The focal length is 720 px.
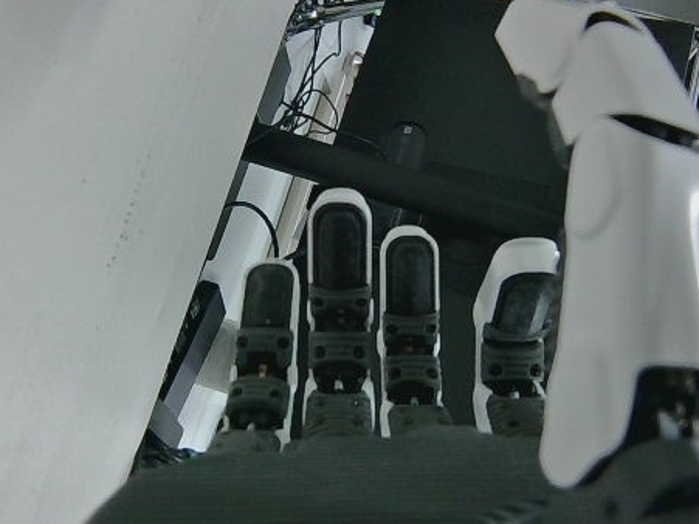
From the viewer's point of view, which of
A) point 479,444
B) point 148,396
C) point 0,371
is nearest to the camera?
point 479,444

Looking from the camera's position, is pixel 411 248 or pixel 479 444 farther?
pixel 411 248

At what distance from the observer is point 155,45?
0.36 meters

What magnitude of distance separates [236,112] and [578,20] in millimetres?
397

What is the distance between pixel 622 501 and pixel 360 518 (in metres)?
0.03

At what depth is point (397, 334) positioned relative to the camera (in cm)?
21.9

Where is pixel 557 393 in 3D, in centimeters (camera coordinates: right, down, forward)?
(2.7, 1.7, 9.3)

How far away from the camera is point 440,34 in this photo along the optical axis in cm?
75.6

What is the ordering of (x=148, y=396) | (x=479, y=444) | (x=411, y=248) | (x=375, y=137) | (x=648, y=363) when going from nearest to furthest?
1. (x=648, y=363)
2. (x=479, y=444)
3. (x=411, y=248)
4. (x=148, y=396)
5. (x=375, y=137)

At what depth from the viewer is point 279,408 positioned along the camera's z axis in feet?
0.66

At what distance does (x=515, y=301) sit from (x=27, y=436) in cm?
26.0

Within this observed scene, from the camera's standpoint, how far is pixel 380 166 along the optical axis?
0.61 m

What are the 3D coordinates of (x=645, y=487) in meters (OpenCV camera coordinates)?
(0.032, 0.024, 0.077)

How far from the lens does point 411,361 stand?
216 millimetres

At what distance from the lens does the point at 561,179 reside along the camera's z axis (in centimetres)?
67.8

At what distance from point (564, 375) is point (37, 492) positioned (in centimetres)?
34.9

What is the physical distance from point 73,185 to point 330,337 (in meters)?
0.17

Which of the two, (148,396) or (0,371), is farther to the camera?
(148,396)

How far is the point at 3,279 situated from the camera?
294 millimetres

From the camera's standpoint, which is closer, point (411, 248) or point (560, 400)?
point (560, 400)

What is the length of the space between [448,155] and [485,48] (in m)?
0.13

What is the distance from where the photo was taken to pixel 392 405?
0.683ft

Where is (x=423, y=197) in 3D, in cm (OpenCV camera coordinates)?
(6.3, -5.4, 60.5)
